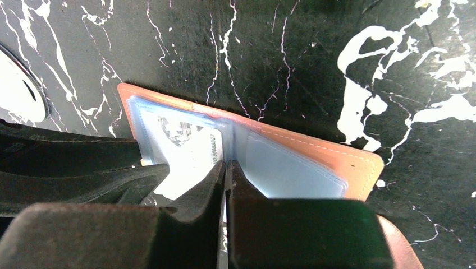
From the tips of the fingers, how far is it to the leather at (356,165)? Measure in cm. Digits only.
Answer:
7.2
